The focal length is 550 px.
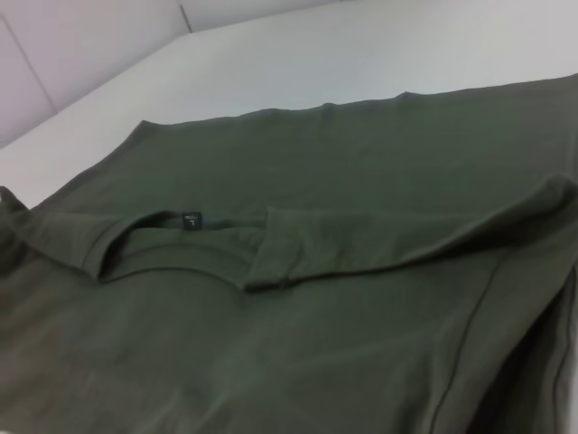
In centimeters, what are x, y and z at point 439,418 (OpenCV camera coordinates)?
(6.3, 8.6, 24.0)

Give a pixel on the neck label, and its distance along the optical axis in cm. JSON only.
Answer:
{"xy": [190, 220], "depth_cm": 46.3}

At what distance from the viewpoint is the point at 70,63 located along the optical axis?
99.7 cm

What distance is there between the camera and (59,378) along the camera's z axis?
34.3 centimetres

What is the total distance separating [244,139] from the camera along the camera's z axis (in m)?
0.59

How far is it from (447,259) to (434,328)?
2.23 inches

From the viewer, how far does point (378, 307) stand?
30.7cm

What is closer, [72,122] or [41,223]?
[41,223]

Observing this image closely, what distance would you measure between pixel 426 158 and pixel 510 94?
118 mm

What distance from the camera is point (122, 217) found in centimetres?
46.9

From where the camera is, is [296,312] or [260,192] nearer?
[296,312]

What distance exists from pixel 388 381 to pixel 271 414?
59 mm

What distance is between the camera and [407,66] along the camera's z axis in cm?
62.9

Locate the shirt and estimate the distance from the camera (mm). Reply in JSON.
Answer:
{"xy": [298, 344], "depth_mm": 301}

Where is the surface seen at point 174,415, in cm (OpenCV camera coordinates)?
(-6.2, 10.2, 28.6)

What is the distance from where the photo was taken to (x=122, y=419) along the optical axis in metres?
0.30

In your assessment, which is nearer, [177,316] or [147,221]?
[177,316]

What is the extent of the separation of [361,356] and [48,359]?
0.705ft

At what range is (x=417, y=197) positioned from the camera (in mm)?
393
